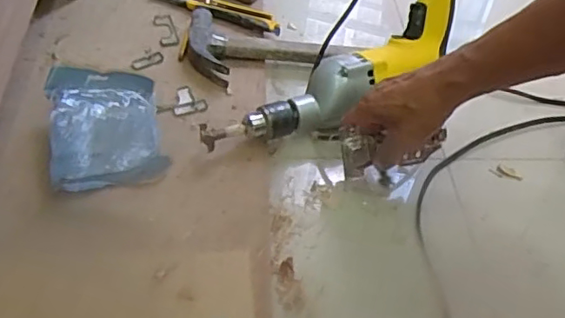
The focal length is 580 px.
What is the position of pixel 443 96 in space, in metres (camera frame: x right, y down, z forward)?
(0.142, -0.055, 0.510)

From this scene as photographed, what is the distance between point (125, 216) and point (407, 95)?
0.988 ft

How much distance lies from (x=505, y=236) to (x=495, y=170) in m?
0.099

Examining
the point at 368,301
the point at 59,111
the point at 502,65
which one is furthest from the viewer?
the point at 59,111

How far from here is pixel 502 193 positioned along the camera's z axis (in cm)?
67.0

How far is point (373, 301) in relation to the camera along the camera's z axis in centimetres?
56.7

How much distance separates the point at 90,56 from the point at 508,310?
0.581 m

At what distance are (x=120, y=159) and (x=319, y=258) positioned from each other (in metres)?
0.232

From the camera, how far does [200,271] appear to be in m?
0.519

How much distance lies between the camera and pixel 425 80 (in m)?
0.519

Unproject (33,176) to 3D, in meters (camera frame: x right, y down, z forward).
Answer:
(-0.265, 0.019, 0.617)

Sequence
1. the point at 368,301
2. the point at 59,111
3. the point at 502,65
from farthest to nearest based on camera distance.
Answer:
the point at 59,111, the point at 368,301, the point at 502,65

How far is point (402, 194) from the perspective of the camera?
2.141ft

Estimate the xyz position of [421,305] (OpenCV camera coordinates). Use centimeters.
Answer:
(13.7, 14.4, 57.1)

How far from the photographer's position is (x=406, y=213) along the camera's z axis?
639mm

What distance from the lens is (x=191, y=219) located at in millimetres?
601

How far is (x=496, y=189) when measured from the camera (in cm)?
67.2

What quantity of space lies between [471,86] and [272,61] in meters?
0.340

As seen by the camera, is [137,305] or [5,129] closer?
[137,305]

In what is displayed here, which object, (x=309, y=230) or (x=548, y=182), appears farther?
(x=548, y=182)

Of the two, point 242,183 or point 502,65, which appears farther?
point 242,183

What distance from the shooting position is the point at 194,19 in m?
0.786

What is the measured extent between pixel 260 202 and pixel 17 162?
0.269m
